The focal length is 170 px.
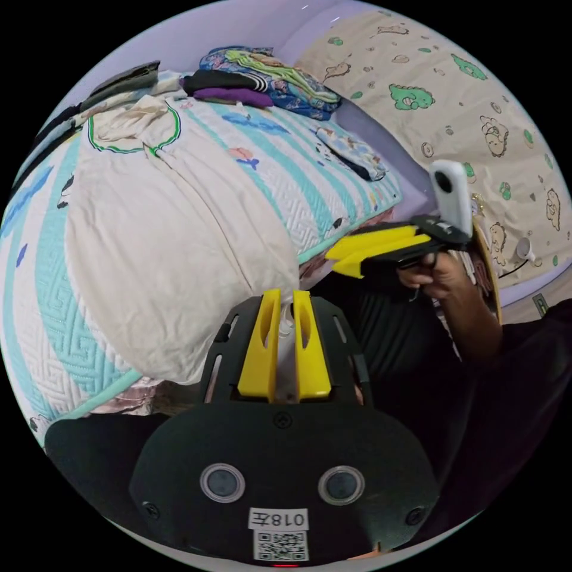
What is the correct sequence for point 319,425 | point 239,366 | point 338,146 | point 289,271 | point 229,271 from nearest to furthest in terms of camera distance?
1. point 319,425
2. point 239,366
3. point 229,271
4. point 289,271
5. point 338,146

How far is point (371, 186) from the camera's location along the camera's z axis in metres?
0.681

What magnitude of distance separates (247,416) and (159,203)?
264 mm

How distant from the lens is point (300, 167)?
16.14 inches

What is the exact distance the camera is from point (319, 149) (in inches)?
23.88

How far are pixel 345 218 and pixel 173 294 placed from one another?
48.1 cm

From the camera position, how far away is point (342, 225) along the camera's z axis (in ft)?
1.520

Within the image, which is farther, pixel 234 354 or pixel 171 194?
pixel 171 194

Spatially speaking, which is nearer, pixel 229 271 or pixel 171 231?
pixel 171 231

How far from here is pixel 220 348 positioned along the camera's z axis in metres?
0.078

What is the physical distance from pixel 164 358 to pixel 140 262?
131 millimetres

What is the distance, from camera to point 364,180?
66.4 cm

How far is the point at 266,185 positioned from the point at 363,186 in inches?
21.17

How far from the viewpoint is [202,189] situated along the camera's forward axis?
0.215 metres

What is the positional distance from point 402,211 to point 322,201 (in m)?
1.145

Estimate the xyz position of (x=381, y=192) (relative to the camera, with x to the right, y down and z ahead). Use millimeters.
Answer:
(516, -553, 753)

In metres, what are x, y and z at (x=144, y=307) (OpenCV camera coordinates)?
(-0.178, 0.020, 0.160)

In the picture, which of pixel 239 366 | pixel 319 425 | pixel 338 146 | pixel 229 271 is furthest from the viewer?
pixel 338 146

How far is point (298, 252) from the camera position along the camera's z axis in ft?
1.154

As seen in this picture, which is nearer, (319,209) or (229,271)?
(229,271)

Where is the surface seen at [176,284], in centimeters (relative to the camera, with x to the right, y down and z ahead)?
(-14.5, -0.9, 18.8)

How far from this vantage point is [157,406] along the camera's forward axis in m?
0.448
